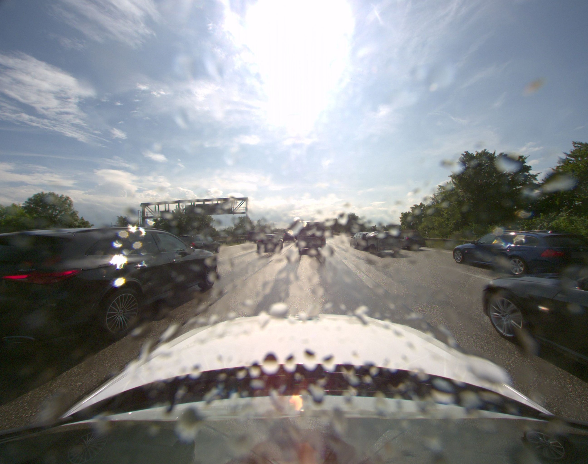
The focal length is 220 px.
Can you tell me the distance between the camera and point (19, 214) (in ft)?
115

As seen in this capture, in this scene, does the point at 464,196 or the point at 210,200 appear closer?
the point at 464,196

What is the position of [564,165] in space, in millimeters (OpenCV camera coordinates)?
(17460, -4204, 14434)

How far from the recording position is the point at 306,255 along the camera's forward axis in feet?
45.9

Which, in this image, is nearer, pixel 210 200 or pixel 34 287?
pixel 34 287

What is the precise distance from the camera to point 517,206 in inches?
696

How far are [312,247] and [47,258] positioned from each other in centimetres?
1505

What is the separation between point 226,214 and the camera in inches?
1594

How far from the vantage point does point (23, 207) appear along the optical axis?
3680 centimetres

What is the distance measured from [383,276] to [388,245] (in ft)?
20.4

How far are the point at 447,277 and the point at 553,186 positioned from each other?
16.2m

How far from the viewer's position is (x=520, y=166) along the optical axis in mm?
18185

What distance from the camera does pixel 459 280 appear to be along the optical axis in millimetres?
6444

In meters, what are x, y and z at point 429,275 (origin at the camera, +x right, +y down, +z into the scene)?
(4.29, 1.44, 7.16)

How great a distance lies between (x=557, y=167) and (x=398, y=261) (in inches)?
583

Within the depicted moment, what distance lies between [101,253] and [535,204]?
2376cm

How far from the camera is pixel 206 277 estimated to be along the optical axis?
19.5 ft

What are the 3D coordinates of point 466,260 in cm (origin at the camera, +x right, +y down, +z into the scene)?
(712, 125, 929)

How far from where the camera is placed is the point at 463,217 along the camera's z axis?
2084 cm

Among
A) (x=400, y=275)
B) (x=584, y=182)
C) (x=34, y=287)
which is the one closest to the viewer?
(x=34, y=287)

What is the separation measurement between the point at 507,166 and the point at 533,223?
23.3 ft

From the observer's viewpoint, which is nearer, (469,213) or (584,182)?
(584,182)

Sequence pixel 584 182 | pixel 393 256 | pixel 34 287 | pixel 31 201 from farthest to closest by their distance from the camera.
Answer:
pixel 31 201
pixel 584 182
pixel 393 256
pixel 34 287
